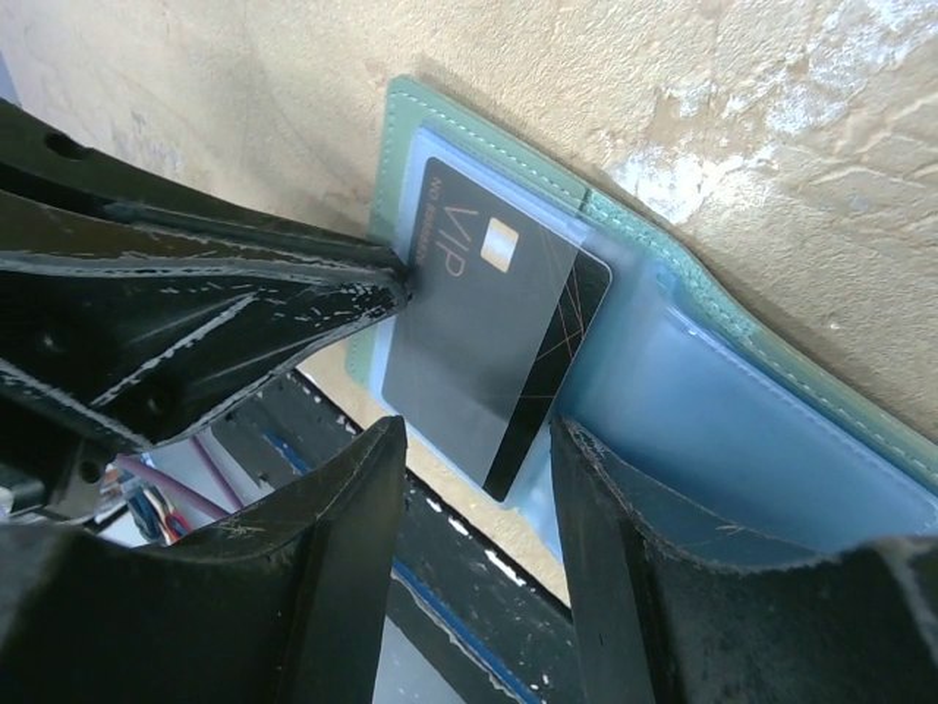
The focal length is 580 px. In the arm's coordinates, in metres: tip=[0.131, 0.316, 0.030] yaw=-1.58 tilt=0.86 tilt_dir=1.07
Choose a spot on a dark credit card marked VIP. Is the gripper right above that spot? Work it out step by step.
Dark credit card marked VIP: at (497, 338)
Going straight down, the gripper lands at: (496, 417)
Error right in the image: about 0.000 m
Error up in the image: about 0.024 m
Image right, in the arm's axes = (cos(yaw), sin(yaw)) = (cos(-1.58), sin(-1.58)) = (-0.009, -1.000)
Image up, in the arm's axes = (-sin(yaw), cos(yaw)) = (1.000, -0.009)
Move = error right * image right + error up * image up = 0.000 * (-0.009, -1.000) + 0.024 * (1.000, -0.009) = (0.024, 0.000) m
Target = tip + move = (0.131, 0.316) + (0.024, 0.000) = (0.155, 0.316) m
Distance to move = sqrt(0.024^2 + 0.000^2) = 0.024 m
Lined up (within 0.02 m)? 0.024 >= 0.02, so no
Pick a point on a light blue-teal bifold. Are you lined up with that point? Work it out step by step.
Light blue-teal bifold: at (762, 395)
Going straight down, the gripper lands at: (496, 417)
Error right in the image: about 0.063 m
Error up in the image: about 0.036 m
Image right, in the arm's axes = (cos(yaw), sin(yaw)) = (cos(-1.58), sin(-1.58)) = (-0.009, -1.000)
Image up, in the arm's axes = (-sin(yaw), cos(yaw)) = (1.000, -0.009)
Move = error right * image right + error up * image up = 0.063 * (-0.009, -1.000) + 0.036 * (1.000, -0.009) = (0.035, -0.063) m
Target = tip + move = (0.131, 0.316) + (0.035, -0.063) = (0.166, 0.253) m
Distance to move = sqrt(0.035^2 + (-0.063)^2) = 0.072 m
Lined up (within 0.02 m)? 0.072 >= 0.02, so no
